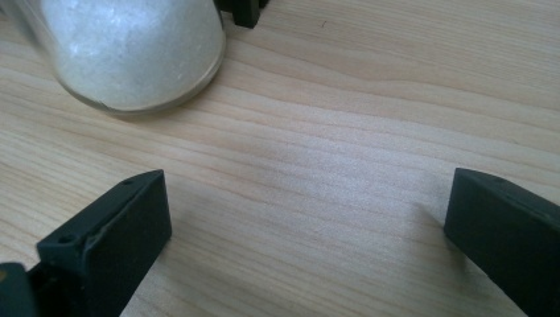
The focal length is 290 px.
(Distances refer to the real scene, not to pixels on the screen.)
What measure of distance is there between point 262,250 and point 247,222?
12mm

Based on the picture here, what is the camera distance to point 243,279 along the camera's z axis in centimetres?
10.6

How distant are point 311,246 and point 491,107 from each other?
0.112m

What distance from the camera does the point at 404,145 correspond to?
13.0 centimetres

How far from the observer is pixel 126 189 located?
0.075 metres

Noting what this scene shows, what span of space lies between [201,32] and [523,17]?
0.604ft

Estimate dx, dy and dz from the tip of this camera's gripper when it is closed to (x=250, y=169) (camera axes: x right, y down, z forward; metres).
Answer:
(-0.022, -0.002, 0.014)

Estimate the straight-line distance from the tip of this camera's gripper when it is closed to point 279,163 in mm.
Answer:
18

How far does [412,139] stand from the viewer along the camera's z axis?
0.431 feet

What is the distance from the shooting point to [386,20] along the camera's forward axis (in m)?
0.169

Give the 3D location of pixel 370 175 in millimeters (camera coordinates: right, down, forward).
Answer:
(39, 7, 124)

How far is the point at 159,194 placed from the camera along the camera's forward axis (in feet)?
0.272

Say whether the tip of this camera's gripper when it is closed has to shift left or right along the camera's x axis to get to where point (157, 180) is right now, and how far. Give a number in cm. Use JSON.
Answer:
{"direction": "left", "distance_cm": 4.4}

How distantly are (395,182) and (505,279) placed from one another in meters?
0.055

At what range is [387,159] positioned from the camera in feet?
0.416

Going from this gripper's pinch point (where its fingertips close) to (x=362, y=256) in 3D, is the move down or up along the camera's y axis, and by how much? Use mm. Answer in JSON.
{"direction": "down", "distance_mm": 31}

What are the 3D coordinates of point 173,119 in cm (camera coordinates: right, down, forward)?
(-5.1, -1.9, 13.9)

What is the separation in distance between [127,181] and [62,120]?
0.304ft

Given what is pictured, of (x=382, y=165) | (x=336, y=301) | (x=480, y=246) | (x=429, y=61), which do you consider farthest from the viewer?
(x=429, y=61)

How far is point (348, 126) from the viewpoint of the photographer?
135 mm

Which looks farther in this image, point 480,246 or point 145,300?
point 145,300

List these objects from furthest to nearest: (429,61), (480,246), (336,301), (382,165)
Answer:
(429,61) > (382,165) > (336,301) > (480,246)

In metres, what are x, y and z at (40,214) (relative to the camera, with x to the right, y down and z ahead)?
(-0.100, 0.023, 0.119)

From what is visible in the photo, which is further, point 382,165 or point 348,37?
point 348,37

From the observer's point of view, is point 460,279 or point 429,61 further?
point 429,61

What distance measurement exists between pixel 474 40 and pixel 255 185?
0.148 metres

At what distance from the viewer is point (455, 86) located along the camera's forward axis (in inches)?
5.71
